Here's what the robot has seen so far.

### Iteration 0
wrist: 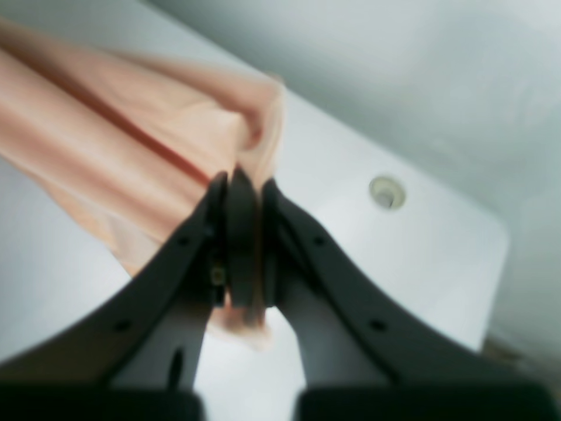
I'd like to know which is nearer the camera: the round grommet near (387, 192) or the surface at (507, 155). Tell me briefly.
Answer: That would be the surface at (507, 155).
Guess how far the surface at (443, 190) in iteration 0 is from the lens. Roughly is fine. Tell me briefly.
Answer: 61 centimeters, roughly.
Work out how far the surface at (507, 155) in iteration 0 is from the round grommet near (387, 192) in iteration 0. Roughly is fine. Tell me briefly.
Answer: I get 17 centimeters.

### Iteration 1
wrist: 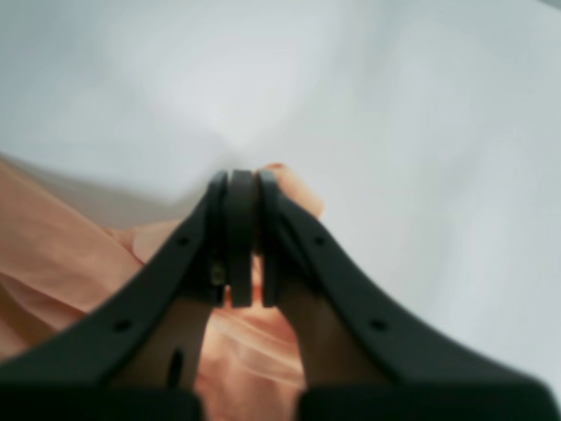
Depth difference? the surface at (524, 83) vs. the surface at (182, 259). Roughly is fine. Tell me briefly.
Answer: Around 22 centimeters deeper.
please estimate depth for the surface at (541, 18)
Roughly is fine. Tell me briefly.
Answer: I'd say 32 centimeters.

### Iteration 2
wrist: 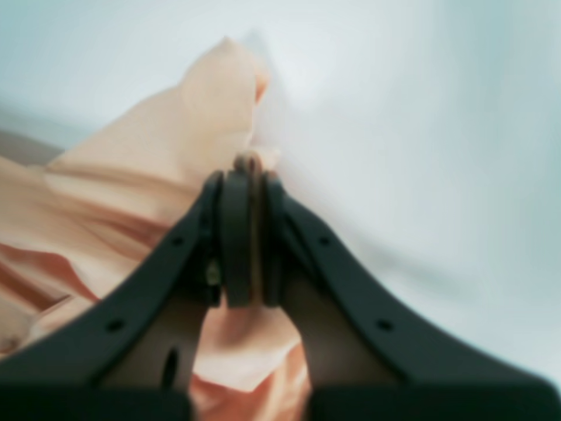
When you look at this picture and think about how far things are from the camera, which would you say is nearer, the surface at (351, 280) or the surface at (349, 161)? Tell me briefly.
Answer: Closer: the surface at (351, 280)
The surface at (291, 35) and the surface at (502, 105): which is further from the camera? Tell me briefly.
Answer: I think the surface at (291, 35).
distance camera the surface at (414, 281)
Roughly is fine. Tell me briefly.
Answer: It's about 16 centimeters away.
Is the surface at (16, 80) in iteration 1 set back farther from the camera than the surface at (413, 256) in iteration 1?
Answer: Yes.
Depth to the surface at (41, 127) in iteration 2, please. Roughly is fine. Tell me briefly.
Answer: Approximately 27 centimeters.

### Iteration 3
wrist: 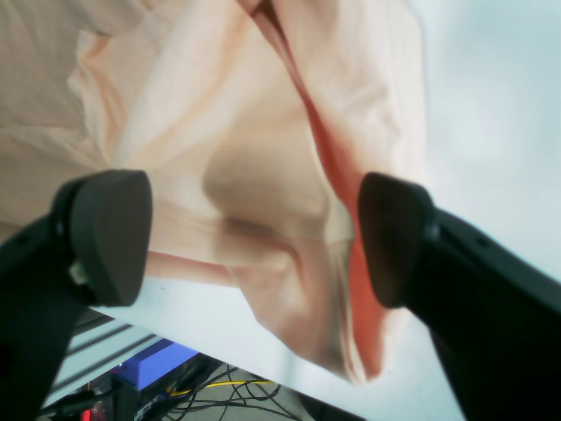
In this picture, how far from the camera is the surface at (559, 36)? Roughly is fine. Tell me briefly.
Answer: Depth: 14 centimeters.
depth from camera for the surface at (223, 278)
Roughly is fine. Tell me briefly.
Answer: 20 centimeters from the camera.
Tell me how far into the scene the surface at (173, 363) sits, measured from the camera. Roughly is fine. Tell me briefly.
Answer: It's about 42 centimeters away.
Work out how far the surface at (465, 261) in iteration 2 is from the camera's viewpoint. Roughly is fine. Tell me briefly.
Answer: About 16 centimeters from the camera.
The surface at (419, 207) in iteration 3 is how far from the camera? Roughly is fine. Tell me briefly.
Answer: The depth is 7 centimeters.

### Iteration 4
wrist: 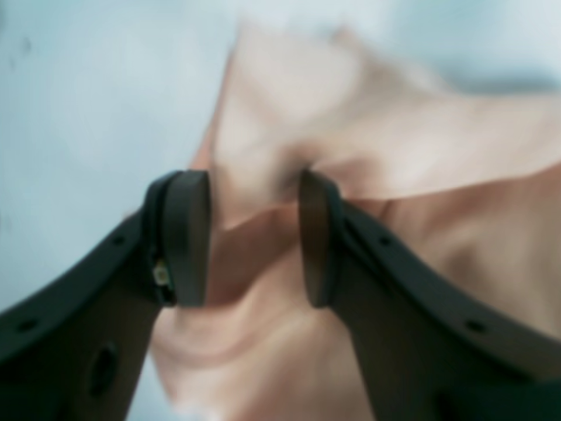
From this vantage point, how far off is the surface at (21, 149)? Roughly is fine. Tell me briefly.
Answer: I'd estimate 22 centimeters.

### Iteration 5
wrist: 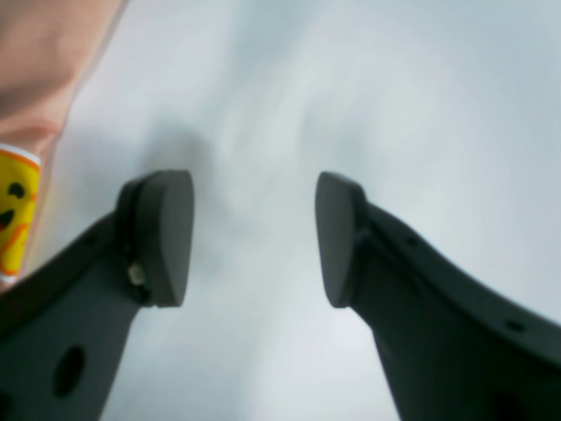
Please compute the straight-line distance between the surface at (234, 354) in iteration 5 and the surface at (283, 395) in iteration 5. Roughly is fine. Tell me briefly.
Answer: approx 4 centimeters
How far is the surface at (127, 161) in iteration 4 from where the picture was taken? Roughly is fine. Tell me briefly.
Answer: 20 centimeters.
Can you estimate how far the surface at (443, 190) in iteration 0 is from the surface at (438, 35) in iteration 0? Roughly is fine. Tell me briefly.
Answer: ~29 centimeters
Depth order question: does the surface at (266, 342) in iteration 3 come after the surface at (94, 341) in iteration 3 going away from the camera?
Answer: No.
